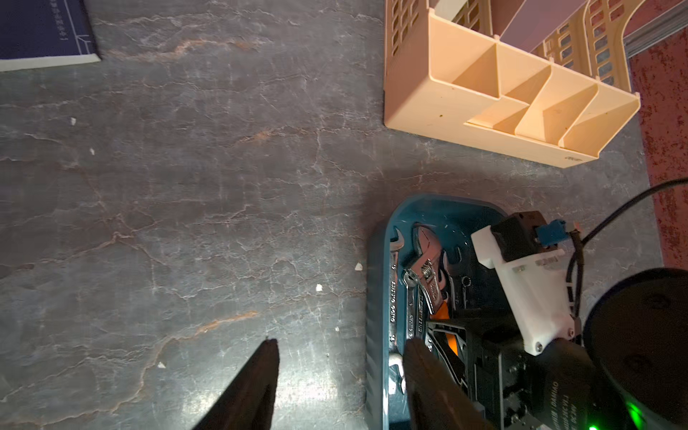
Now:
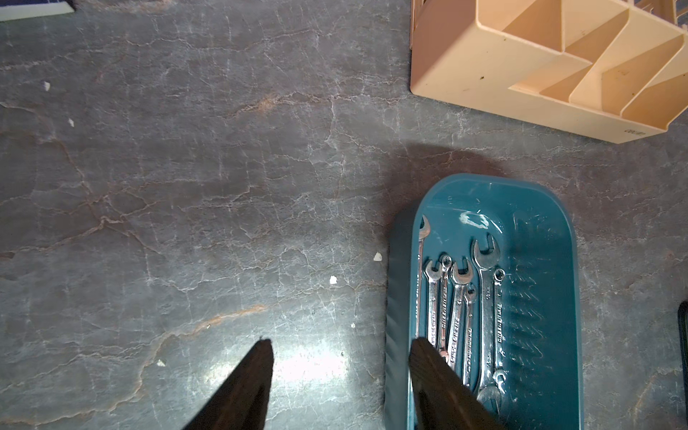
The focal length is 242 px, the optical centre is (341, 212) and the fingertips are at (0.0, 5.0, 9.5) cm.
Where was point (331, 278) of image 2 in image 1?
[317, 286]
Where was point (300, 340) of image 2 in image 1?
[289, 343]
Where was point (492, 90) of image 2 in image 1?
[451, 125]
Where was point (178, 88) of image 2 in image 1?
[185, 123]
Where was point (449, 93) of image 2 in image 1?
[417, 127]
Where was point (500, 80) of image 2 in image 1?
[455, 117]
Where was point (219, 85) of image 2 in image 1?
[221, 120]
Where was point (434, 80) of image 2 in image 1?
[402, 117]
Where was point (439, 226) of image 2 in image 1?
[412, 239]
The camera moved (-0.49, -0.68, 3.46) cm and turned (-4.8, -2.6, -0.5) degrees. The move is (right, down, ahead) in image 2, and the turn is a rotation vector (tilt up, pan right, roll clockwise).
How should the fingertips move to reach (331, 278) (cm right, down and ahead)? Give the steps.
Same point in image 1: (317, 286)
Lens distortion: small, but non-square pixels can throw off triangulation
Estimated depth ≈ 22.4 cm
Right of the camera ≈ -0.9 cm
Down from the camera ≈ 5.7 cm
Offset = (right, down, depth) - fingertips = (-0.9, 5.7, 22.4) - (0.0, 5.0, 9.5) = (-0.9, 0.7, 12.9) cm
Would closing now pinch that exact spot? no
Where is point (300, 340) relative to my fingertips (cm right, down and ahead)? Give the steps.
Same point in image 1: (289, 343)
Lens distortion: small, but non-square pixels can throw off triangulation
Estimated depth ≈ 21.2 cm
Right of the camera ≈ -3.6 cm
Down from the camera ≈ 10.5 cm
Offset = (right, down, depth) - fingertips = (-3.6, 10.5, 21.2) - (0.0, 5.0, 9.5) = (-3.6, 5.5, 11.7) cm
Would closing now pinch that exact spot? no
